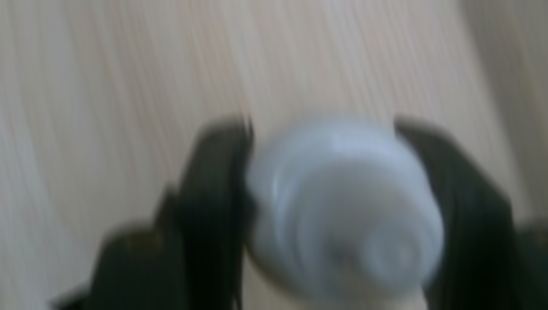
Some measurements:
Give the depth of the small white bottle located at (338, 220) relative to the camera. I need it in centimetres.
I'd say 6.9 cm.
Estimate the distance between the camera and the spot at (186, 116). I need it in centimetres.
Depth: 14.0 cm.
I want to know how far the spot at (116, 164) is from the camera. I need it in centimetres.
Looks like 13.9 cm.
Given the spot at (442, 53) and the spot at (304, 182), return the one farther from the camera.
The spot at (442, 53), by depth.
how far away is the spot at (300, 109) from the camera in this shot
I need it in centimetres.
The depth is 14.1 cm.
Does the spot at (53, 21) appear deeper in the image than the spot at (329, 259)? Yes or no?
yes
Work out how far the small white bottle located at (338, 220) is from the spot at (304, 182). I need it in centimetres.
Somewhere around 0.8 cm.
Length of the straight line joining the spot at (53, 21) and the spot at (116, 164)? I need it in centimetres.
4.5 cm or so.
